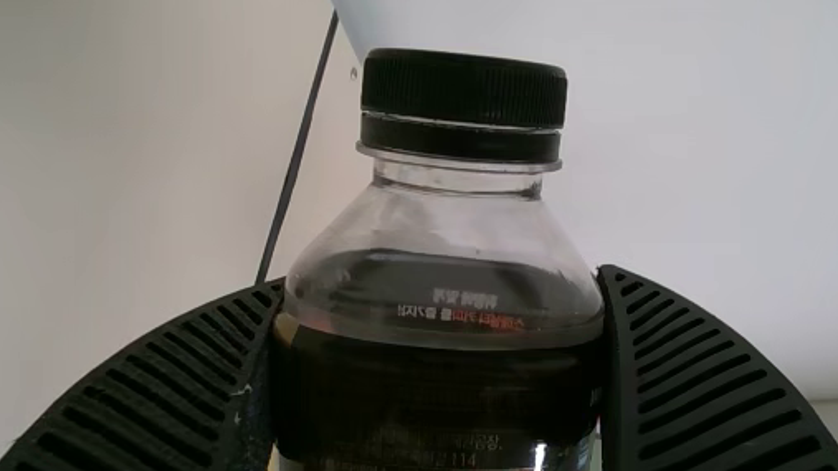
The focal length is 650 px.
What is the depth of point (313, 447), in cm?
10.2
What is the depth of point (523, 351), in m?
0.10
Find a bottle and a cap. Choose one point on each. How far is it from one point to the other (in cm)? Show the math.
Bottle: at (440, 318), depth: about 9.7 cm
Cap: at (478, 108), depth: about 10.2 cm
Difference in the image plane: about 3.3 cm
Depth difference = 10.2 - 9.7 = 0.5 cm
Straight-line distance = sqrt(difference in the image plane^2 + depth difference^2) = sqrt(3.3^2 + 0.5^2) = 3.3 cm
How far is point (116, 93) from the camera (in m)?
0.38
